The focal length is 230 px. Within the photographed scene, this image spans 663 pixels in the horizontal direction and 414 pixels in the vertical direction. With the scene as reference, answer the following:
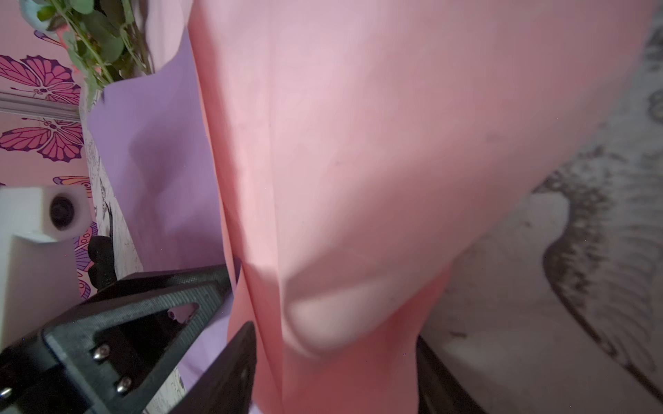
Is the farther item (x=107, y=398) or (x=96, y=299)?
(x=96, y=299)

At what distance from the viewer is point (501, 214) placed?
0.073 meters

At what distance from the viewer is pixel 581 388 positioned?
65 mm

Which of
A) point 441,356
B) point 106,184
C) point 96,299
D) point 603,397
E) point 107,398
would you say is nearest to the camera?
point 603,397

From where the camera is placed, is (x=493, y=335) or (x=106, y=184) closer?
(x=493, y=335)

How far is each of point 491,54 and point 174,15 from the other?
244 millimetres

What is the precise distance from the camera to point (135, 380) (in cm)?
13.1

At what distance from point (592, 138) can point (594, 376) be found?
6.0cm

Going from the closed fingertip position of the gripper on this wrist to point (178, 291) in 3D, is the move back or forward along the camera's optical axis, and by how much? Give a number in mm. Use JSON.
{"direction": "forward", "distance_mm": 46}

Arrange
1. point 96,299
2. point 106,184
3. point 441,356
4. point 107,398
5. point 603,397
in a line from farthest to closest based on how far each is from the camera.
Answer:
point 106,184, point 96,299, point 107,398, point 441,356, point 603,397

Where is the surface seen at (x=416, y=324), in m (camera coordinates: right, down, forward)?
(0.035, 0.045, 0.091)

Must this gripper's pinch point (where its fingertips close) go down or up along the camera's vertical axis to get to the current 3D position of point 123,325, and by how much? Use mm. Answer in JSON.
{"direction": "down", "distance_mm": 20}

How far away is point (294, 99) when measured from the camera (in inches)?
4.06

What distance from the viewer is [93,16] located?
249mm

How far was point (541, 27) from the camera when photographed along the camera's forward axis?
63mm

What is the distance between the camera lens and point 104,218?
517mm

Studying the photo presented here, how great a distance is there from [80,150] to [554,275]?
0.997 meters

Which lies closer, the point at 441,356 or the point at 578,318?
the point at 578,318

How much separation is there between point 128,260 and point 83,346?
1.142 ft

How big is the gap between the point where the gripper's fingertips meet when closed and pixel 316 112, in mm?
85

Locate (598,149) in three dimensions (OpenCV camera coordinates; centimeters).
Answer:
(7.0, -1.2, 5.9)

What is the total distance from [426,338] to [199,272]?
5.89 inches

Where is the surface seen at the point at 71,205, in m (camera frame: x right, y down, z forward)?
(-0.161, 0.002, 0.148)

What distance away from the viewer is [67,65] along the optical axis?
1.875 ft

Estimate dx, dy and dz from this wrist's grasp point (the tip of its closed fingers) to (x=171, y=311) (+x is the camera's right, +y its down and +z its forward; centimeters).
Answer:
(-10.1, 1.7, 6.0)

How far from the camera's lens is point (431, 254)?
0.087m

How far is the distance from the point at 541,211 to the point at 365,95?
6.5 cm
